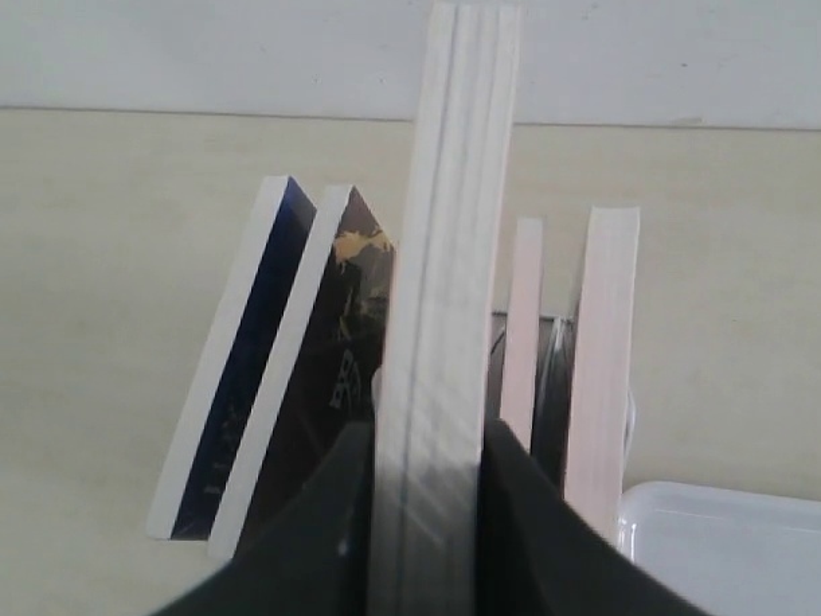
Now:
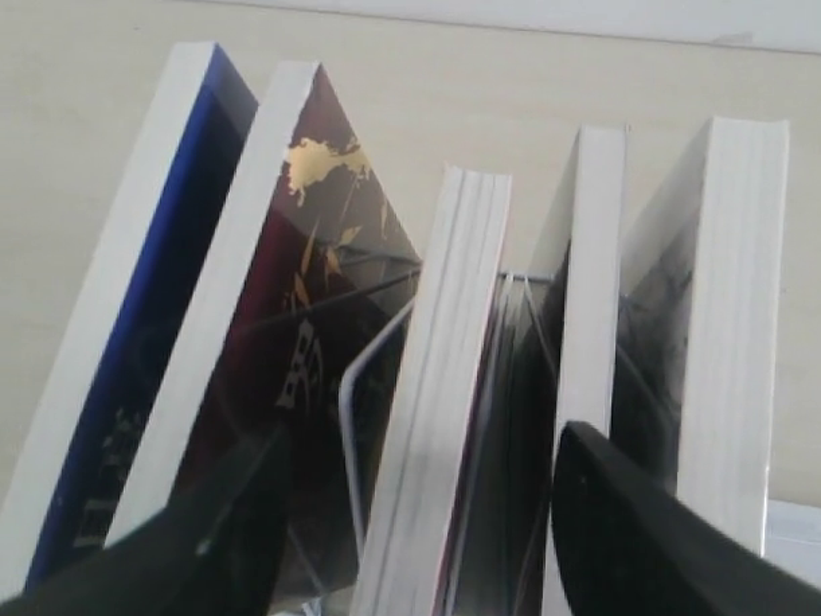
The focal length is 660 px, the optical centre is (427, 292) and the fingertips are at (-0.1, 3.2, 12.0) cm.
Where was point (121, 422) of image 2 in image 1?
[232, 414]
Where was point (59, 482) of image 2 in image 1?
[198, 449]
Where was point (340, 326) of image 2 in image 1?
[372, 354]
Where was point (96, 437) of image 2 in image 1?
[219, 421]
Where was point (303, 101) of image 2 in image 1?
[343, 209]
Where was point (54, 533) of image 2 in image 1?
[194, 483]
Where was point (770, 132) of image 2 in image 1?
[627, 215]
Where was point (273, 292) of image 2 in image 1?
[326, 329]
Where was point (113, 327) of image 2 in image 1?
[230, 351]
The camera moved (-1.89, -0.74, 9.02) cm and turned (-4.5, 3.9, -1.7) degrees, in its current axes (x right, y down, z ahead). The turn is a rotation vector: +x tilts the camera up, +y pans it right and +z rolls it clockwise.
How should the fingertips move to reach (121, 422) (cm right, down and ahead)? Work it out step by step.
Same point in image 1: (232, 414)
Lens distortion: small
With the camera's turn undone = (232, 414) rotated by (4.5, -3.9, 1.7) degrees = (182, 357)
Parallax in y = 357 - 422 = -65 px
Pixels from centre = 357 - 292 = 65 px
Depth = (focal length × move down - pixels from centre × move ahead) / parallax = (660 × (-0.74) - 65 × 9.02) / (-65) = (-488.4 - 586.3) / (-65) = -1074.7 / (-65) = 16.5 cm
Right of the camera = (x - centre x) × depth / focal length = (121 - 427) × 16.5 / 660 = -7.7 cm
Down from the camera = (y - centre y) × depth / focal length = (422 - 292) × 16.5 / 660 = 3.2 cm
From the fingertips = (right, down, depth) - fingertips = (-7.7, 3.2, 16.5) - (-0.1, 3.2, 12.0) = (-7.6, 0.0, 4.5) cm
Between the fingers? no
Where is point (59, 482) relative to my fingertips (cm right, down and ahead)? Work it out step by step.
Same point in image 1: (198, 449)
Lens distortion: small
With the camera's turn undone = (198, 449) rotated by (4.5, -3.9, 1.7) degrees = (146, 391)
Parallax in y = 391 - 482 = -91 px
Pixels from centre = 391 - 292 = 99 px
Depth = (focal length × move down - pixels from centre × move ahead) / parallax = (660 × (-0.74) - 99 × 9.02) / (-91) = (-488.4 - 892.98) / (-91) = -1381.38 / (-91) = 15.2 cm
Right of the camera = (x - centre x) × depth / focal length = (59 - 427) × 15.2 / 660 = -8.5 cm
Down from the camera = (y - centre y) × depth / focal length = (482 - 292) × 15.2 / 660 = 4.4 cm
From the fingertips = (right, down, depth) - fingertips = (-8.5, 4.4, 15.2) - (-0.1, 3.2, 12.0) = (-8.4, 1.2, 3.2) cm
Between the fingers? no
